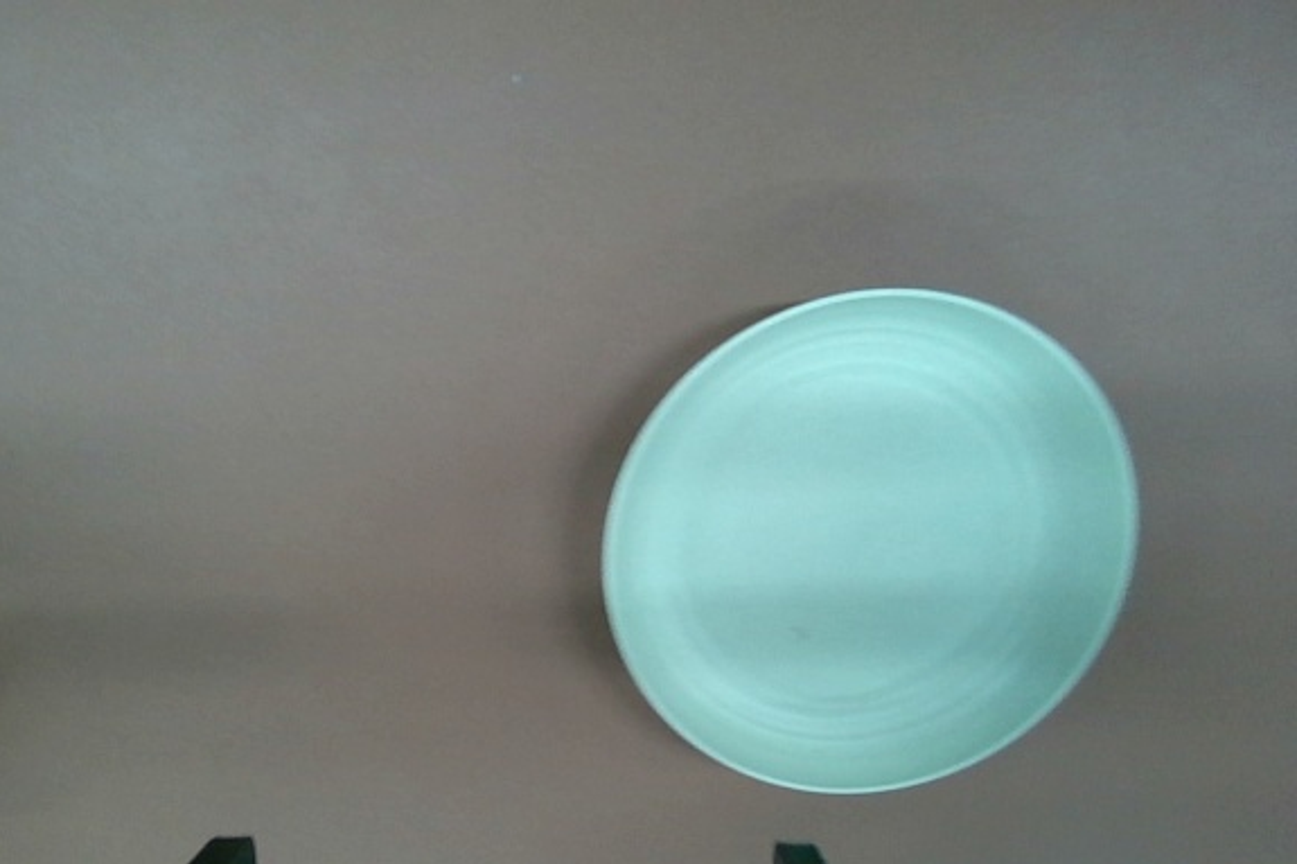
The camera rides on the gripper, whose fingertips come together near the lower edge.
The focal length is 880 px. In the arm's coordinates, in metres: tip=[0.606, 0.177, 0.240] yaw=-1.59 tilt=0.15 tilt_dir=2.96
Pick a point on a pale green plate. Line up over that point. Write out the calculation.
Pale green plate: at (874, 519)
Spot straight below the gripper: (563, 538)
Error right in the picture: about 0.138 m
Error up in the picture: about 0.009 m
Picture right, in the arm's axes = (cos(yaw), sin(yaw)) = (cos(-1.59), sin(-1.59)) = (-0.019, -1.000)
Picture up, in the arm's axes = (-sin(yaw), cos(yaw)) = (1.000, -0.019)
Move = error right * picture right + error up * picture up = 0.138 * (-0.019, -1.000) + 0.009 * (1.000, -0.019) = (0.006, -0.138) m
New position = tip + move = (0.606, 0.177) + (0.006, -0.138) = (0.612, 0.039) m
Length of the move = sqrt(0.006^2 + (-0.138)^2) = 0.138 m
Lined up already (within 0.02 m)? 0.138 >= 0.02, so no
